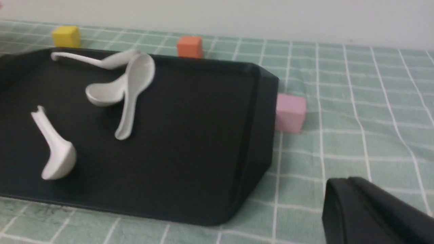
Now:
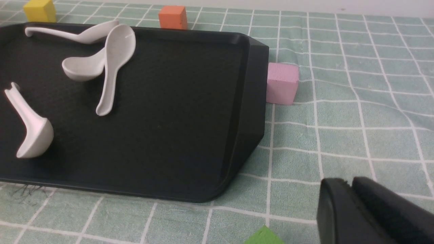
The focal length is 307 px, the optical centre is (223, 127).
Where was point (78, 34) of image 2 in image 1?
[101, 60]
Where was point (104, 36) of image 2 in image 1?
[125, 64]
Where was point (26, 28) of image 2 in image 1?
[53, 53]
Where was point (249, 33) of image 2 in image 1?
[260, 62]
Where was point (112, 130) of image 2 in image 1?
[129, 154]
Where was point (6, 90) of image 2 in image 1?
[32, 113]
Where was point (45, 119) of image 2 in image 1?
[69, 143]
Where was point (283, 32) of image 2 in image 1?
[293, 62]
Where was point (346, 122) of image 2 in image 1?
[350, 152]
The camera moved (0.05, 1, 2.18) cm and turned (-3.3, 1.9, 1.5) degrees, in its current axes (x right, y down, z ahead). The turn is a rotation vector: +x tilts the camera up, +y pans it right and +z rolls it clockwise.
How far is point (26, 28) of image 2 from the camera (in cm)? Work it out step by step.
In image 1: (53, 53)
Lens distortion: small
With the camera's turn undone = (53, 53) rotated by (3.3, -1.9, -1.5) degrees = (34, 37)
Shift in y = 37 − 28 = 9 px, too small to triangulate
Depth by eye ≈ 48.6 cm
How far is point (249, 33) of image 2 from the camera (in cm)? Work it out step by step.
In image 1: (260, 62)
Lens distortion: small
With the camera's turn undone = (260, 62) rotated by (3.3, -1.9, -1.5) degrees = (248, 43)
Shift in y = 43 − 33 = 10 px
Pixels from centre = 43 − 127 = -84 px
Depth = (focal length × move down − pixels from centre × move ahead) / shift = (307 × 1 − (-84) × 2.18) / 10 = (307 − (-183.12)) / 10 = 490.12 / 10 = 49.0 cm
